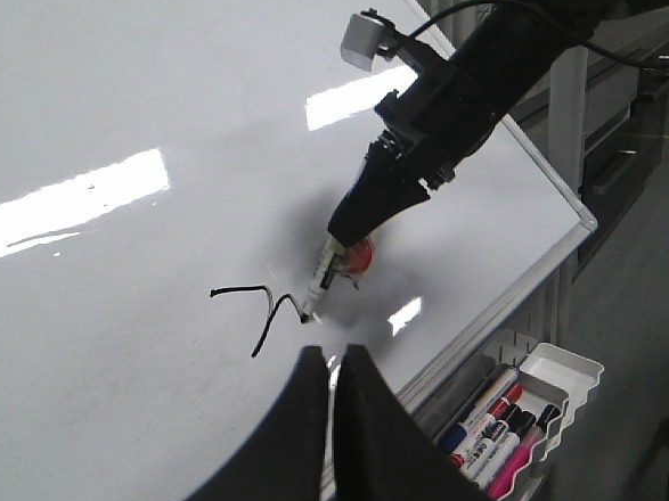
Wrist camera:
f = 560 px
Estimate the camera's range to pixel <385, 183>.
14.6 inches
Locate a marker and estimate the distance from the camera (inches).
<321, 281>, 16.1 inches
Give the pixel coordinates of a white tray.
<560, 375>
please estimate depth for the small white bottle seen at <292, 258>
I don't see the small white bottle anywhere in the frame.
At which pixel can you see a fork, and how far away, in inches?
There isn't a fork in this view.
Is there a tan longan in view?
no
